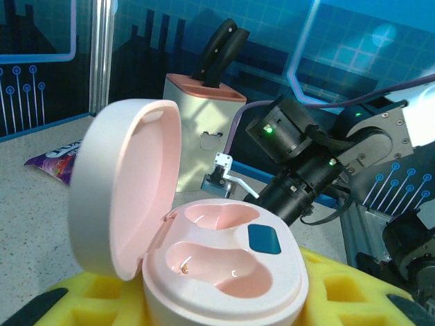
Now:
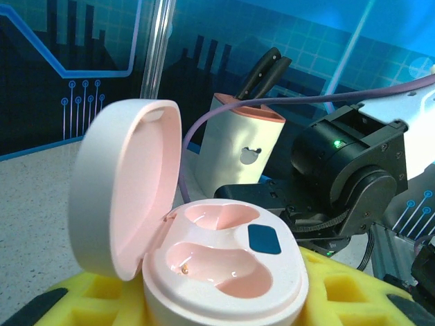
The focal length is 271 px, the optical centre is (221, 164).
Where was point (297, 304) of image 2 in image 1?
on the gripper
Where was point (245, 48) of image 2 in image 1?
[200, 22]
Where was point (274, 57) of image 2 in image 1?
[230, 30]
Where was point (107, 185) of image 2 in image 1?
on the gripper
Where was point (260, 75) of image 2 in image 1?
[216, 50]
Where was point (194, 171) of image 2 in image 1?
hidden
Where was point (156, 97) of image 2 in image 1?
[109, 82]
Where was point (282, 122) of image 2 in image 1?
[243, 101]
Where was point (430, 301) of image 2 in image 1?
[401, 278]
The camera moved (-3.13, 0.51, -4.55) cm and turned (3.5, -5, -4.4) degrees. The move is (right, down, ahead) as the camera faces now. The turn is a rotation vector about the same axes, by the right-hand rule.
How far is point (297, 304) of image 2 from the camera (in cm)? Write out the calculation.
In image 1: it moves with the camera, so can't triangulate
Depth ≈ 6.3 cm
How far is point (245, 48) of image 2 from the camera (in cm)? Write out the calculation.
In image 1: (200, 22)
Lens distortion: small
Corrected for the turn = (200, 22) rotated by (-3.5, 5, 4.4) degrees = (234, 42)
Parallax in x = 234 - 245 = -11 px
Pixels from centre = 234 - 221 = 13 px
Depth = (focal length × move right - pixels from centre × move ahead) / parallax = (271 × (-3.13) - 13 × (-4.55)) / (-11) = (-848.23 - (-59.15)) / (-11) = -789.08 / (-11) = 71.7 cm
